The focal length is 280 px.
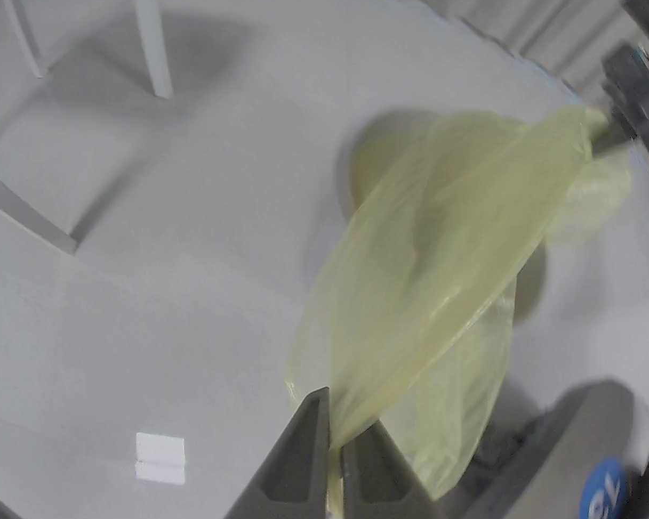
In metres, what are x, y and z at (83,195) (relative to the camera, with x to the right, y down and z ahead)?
(-0.389, -0.101, 0.353)

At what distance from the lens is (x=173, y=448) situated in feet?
0.933

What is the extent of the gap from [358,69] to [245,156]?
1.338 ft

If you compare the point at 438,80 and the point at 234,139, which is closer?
the point at 234,139

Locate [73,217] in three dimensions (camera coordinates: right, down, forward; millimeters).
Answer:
(-395, -64, 339)

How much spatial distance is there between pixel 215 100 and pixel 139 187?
0.750 ft

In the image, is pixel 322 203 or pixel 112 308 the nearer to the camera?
pixel 112 308

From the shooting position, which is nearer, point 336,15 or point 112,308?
point 112,308

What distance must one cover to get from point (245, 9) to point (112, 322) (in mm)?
853

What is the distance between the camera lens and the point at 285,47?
573 millimetres

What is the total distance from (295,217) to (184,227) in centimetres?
17.0

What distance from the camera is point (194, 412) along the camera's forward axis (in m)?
0.308

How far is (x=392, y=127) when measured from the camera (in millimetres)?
560

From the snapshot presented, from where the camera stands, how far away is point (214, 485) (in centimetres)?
28.3

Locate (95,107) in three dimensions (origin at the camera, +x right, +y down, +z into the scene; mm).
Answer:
(-452, -294, 401)

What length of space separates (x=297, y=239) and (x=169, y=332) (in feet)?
0.738

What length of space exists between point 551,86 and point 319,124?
1.504 m

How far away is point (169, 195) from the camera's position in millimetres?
392

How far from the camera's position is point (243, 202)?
41.9cm

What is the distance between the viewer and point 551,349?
1.615 feet

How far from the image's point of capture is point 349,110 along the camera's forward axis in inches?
21.49

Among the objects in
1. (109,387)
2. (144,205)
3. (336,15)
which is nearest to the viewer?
(109,387)

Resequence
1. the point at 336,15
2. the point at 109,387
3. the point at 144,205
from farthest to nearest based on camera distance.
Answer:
the point at 336,15 → the point at 144,205 → the point at 109,387
